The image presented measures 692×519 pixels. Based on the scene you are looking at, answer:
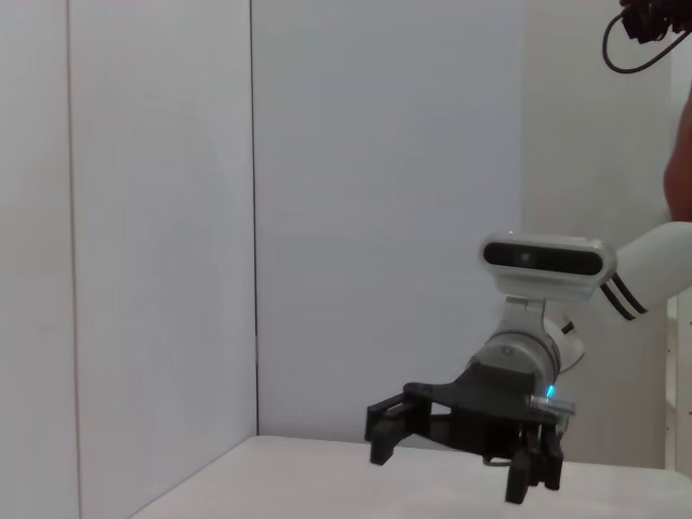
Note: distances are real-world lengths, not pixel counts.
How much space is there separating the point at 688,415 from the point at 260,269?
119.6 centimetres

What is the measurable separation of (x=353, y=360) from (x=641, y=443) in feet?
3.362

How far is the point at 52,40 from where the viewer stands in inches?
22.45

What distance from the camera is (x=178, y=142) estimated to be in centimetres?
77.1

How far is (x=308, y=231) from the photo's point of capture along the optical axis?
952 mm

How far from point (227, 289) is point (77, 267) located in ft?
0.971

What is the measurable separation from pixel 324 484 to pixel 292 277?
0.303 meters

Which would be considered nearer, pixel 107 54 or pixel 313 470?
pixel 107 54

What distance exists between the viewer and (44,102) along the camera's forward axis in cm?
56.2

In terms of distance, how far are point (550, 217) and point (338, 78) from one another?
95.1 centimetres

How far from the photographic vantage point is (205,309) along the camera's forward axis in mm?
829

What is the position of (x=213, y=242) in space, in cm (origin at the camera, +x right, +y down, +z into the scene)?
(-16.1, -2.5, 84.8)

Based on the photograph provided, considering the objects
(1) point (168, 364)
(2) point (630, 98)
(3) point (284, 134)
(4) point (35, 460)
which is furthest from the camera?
(2) point (630, 98)

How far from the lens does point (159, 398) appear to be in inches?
28.71

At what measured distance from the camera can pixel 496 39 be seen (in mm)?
890

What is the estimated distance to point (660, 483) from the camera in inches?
30.53

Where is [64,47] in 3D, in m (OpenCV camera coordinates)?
(-0.242, -0.190, 0.586)

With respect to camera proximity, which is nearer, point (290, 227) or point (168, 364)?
point (168, 364)

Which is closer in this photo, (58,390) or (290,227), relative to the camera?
(58,390)

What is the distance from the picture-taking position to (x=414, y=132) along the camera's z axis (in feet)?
3.015

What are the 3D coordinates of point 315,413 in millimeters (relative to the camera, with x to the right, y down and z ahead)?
(-34, 220, 958)

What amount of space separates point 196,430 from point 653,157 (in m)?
1.353

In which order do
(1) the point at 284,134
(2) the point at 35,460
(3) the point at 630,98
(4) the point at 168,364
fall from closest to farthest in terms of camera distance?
(2) the point at 35,460 → (4) the point at 168,364 → (1) the point at 284,134 → (3) the point at 630,98
